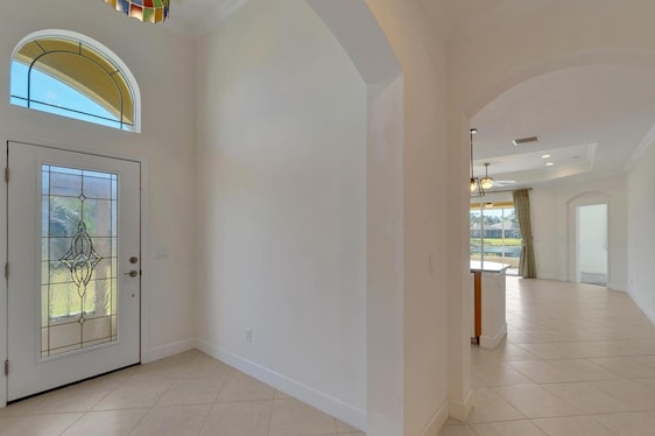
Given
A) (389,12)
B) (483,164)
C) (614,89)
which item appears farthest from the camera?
(483,164)

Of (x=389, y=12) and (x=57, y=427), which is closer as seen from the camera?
(x=389, y=12)

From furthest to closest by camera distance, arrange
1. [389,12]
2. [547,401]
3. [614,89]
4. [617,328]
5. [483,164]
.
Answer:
[483,164] → [617,328] → [614,89] → [547,401] → [389,12]

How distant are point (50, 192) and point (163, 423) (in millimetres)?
2260

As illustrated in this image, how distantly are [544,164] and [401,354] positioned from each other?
7782mm

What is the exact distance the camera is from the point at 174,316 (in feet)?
11.8

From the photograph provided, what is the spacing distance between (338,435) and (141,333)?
2.46m

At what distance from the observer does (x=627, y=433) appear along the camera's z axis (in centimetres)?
199

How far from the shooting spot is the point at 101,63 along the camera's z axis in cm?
336

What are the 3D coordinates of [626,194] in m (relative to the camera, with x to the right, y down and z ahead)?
(6.94, -0.55, 6.86)

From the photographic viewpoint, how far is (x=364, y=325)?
2166mm

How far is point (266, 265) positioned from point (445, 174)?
5.79 ft

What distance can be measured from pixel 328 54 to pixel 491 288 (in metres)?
3.15

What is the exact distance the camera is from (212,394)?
2.65 metres

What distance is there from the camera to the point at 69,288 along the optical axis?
9.64 feet

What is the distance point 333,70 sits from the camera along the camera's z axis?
242cm

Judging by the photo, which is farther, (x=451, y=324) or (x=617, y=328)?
(x=617, y=328)

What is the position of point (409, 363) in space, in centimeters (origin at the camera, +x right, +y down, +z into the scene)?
(49, 86, 176)

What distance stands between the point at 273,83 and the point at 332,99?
0.81 meters

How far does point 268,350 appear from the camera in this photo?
2.83 metres

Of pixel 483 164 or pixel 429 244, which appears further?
pixel 483 164

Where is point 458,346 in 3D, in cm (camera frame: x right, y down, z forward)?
(100, 98, 224)

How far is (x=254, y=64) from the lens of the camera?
3140 mm
